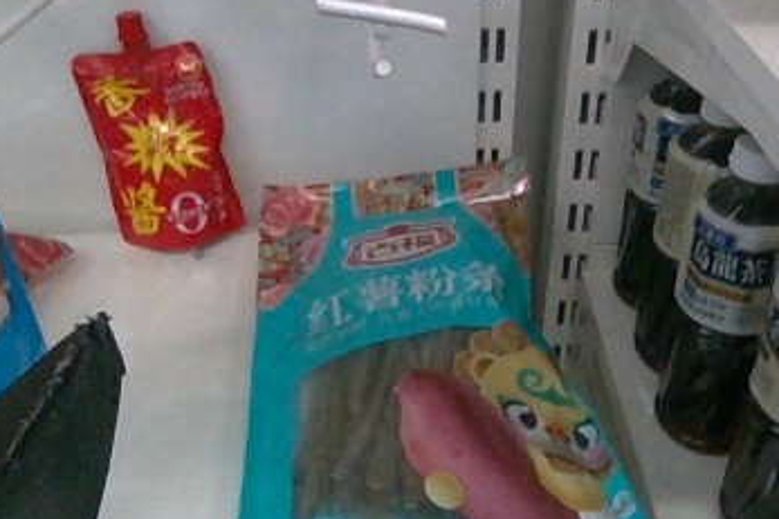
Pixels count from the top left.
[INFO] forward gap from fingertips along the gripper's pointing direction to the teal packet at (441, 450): 9.1 in
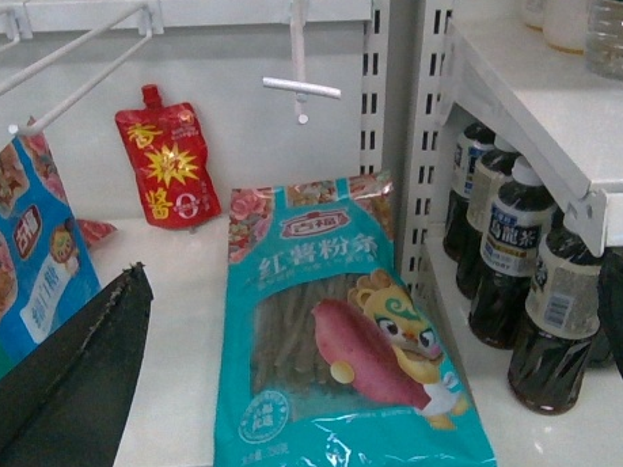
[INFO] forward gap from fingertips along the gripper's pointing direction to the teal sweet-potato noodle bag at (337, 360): 8.6 in
